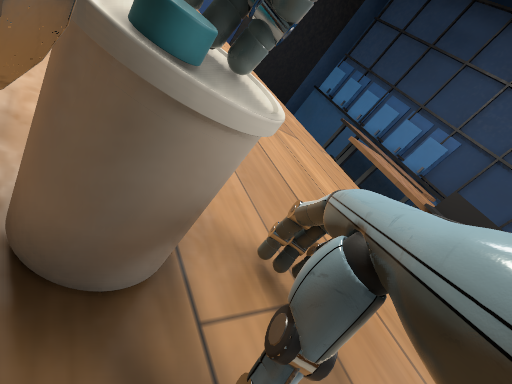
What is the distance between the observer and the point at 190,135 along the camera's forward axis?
0.099 meters

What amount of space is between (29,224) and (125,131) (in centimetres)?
7.5

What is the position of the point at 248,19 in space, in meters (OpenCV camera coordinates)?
(-0.117, -2.695, 4.208)

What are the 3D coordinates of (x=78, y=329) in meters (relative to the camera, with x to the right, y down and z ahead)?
(-0.086, 0.067, 0.131)

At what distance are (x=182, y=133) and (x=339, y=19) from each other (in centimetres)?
587.3

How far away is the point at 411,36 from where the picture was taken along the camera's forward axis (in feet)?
13.700

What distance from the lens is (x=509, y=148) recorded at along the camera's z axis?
319.9 cm

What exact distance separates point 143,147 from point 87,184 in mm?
30

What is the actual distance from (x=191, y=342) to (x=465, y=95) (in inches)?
183.55

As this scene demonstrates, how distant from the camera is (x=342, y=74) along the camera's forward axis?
16.148ft

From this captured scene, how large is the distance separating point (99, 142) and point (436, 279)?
0.365 ft

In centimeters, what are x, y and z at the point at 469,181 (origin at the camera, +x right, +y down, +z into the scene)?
(268.1, -13.2, 338.3)

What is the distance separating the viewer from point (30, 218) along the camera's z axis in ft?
0.403

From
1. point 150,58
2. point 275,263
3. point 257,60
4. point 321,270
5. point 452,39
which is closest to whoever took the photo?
point 150,58

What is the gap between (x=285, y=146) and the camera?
61.8 cm

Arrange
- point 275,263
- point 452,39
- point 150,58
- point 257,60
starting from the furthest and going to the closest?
point 452,39 → point 275,263 → point 257,60 → point 150,58

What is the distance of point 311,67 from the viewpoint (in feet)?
17.536

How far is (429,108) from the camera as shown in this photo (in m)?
3.877

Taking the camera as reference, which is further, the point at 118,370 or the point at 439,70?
the point at 439,70

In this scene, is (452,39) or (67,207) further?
(452,39)

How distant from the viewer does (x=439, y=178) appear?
11.972 feet

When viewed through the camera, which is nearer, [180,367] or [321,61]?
[180,367]

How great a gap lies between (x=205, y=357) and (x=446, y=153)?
14.301 feet
